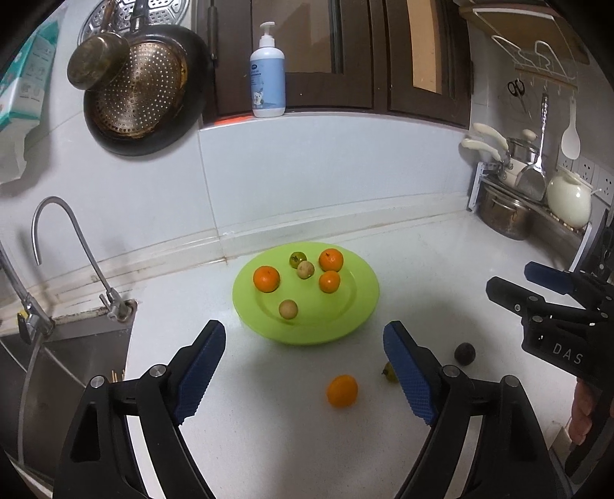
> hey which is further back, the spot at pixel 129,259 or the green plate at 345,326
1) the spot at pixel 129,259
2) the green plate at 345,326
1)
> hey which is further back, the small green fruit at 296,259 or the dark fruit at 464,353
1) the small green fruit
2) the dark fruit
1)
> hey which is further back, the soap bottle at 268,72 or the spot at pixel 487,246
1) the spot at pixel 487,246
2) the soap bottle at 268,72
1)
> hey which is further back, the spot at pixel 272,157 or the loose orange at 342,390
1) the spot at pixel 272,157
2) the loose orange at 342,390
1)
> hey which is further back, the spot at pixel 180,188 or the spot at pixel 363,407
1) the spot at pixel 180,188
2) the spot at pixel 363,407
1)
> Let me know whether the spot at pixel 138,430 is farther from the camera than 3 inches.
1) Yes
2) No
1)
> Determine whether the spot at pixel 382,455 is positioned at a distance of less than 5 inches from the camera.
1) Yes
2) No
2)
> Compute the norm of the vector from the spot at pixel 180,188 to the loose orange at 342,390.
1) 15.1 inches
2) 8.5 inches
1)
